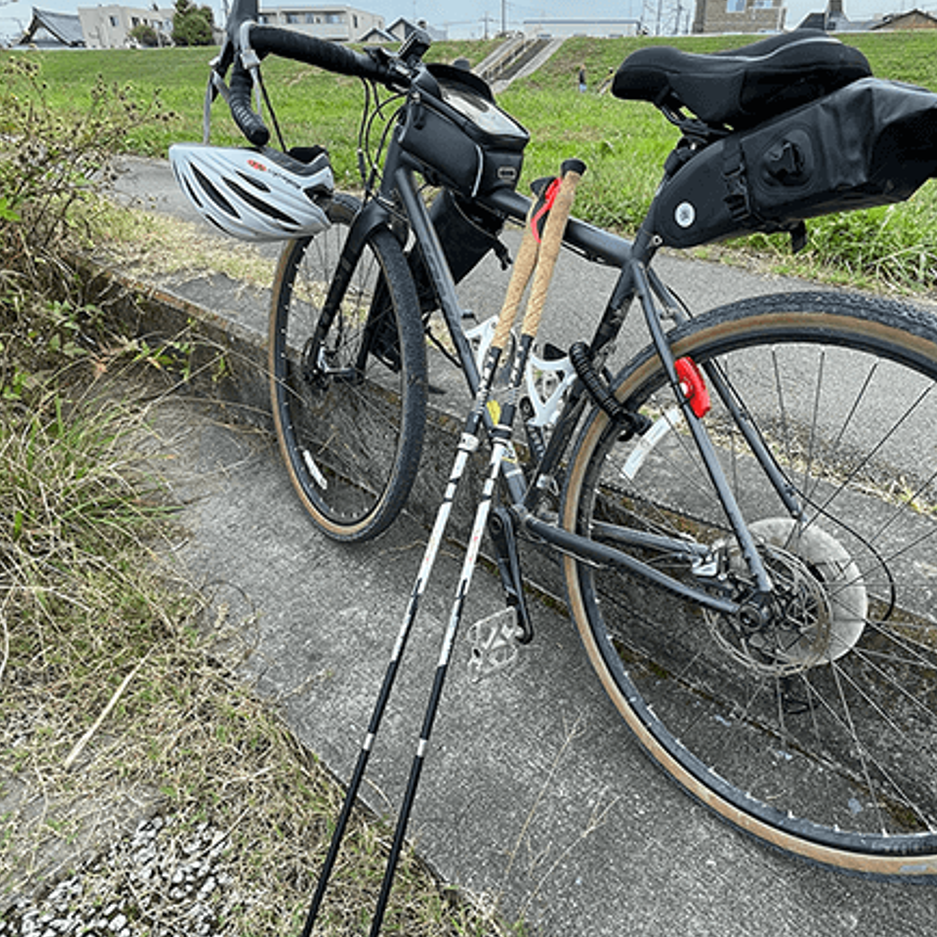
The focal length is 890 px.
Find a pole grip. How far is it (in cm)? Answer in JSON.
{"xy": [552, 243], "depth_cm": 104.4}
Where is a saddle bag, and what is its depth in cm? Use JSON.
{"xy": [827, 161], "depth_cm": 85.2}
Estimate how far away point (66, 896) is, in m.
1.049
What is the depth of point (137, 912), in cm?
103.4
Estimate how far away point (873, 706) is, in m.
1.071
